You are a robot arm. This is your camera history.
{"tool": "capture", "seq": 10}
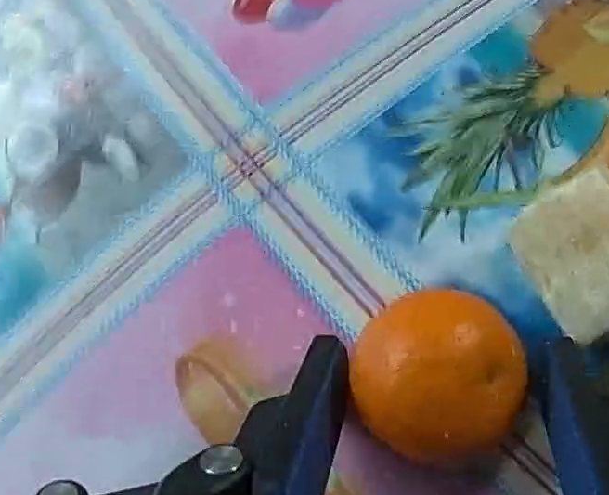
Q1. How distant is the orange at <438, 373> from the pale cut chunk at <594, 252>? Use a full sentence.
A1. From the pale cut chunk at <594, 252> to the orange at <438, 373> it is 0.047 m.

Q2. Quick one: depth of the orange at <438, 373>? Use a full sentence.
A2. The picture puts the orange at <438, 373> at a depth of 0.098 m.

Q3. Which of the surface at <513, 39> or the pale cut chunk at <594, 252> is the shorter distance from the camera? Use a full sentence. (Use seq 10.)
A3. Of the pale cut chunk at <594, 252> and the surface at <513, 39>, the one nearer the lens is the pale cut chunk at <594, 252>.

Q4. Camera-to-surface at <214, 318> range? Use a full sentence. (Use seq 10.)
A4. The picture puts the surface at <214, 318> at a depth of 0.140 m.

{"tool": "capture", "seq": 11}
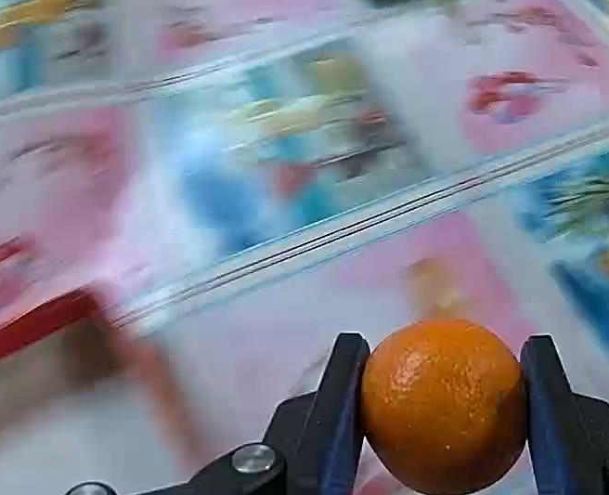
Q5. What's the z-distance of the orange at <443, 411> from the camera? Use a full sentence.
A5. The camera is separated from the orange at <443, 411> by 0.097 m.

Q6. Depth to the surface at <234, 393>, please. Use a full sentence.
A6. The surface at <234, 393> has a depth from the camera of 0.239 m.

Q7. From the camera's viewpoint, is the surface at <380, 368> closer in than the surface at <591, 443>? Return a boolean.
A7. False

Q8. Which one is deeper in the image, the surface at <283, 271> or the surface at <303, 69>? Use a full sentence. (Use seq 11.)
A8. Seen from the camera, of the surface at <303, 69> and the surface at <283, 271> the further one is the surface at <303, 69>.

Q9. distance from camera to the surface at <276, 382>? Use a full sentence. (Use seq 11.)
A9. The range from the camera to the surface at <276, 382> is 0.239 m.

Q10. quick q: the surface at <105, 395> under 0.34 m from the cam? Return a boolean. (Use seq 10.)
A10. True

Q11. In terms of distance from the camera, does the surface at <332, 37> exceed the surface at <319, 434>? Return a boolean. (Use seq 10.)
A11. True

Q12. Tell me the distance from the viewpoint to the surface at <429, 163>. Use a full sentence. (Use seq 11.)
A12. The range from the camera to the surface at <429, 163> is 0.284 m.

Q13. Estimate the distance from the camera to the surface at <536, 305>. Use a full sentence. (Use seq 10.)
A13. Seen from the camera, the surface at <536, 305> lies at a depth of 0.130 m.

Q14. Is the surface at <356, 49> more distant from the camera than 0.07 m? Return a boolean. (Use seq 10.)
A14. True

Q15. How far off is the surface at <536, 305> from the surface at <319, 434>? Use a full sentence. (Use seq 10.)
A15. The vector from the surface at <319, 434> to the surface at <536, 305> has a length of 0.066 m.

